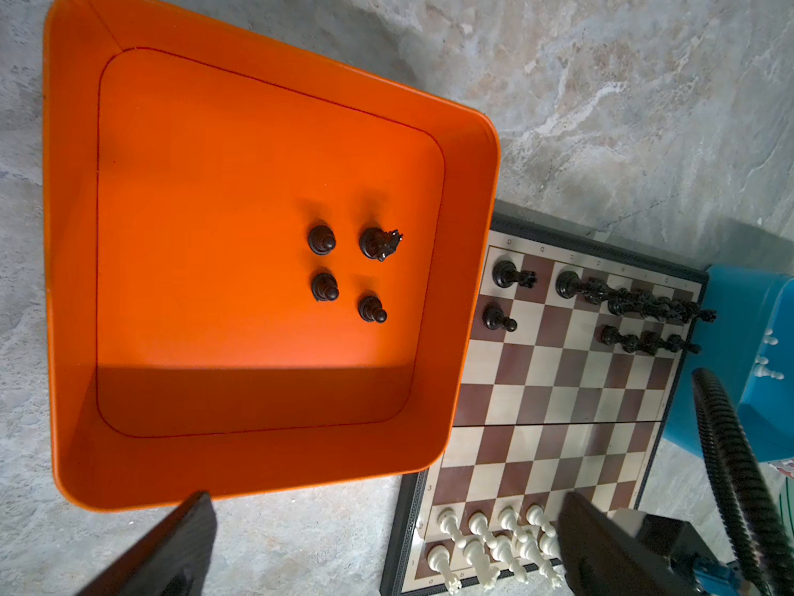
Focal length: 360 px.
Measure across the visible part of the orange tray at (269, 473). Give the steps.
Actual span ≈ 18.4 cm
Edge pixels: (44, 247), (486, 244)
Span in the image = √((486 − 44)² + (247 − 244)²) = 442 px
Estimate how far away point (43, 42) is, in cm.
11.1
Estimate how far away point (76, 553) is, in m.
0.199
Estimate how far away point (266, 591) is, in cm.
25.1
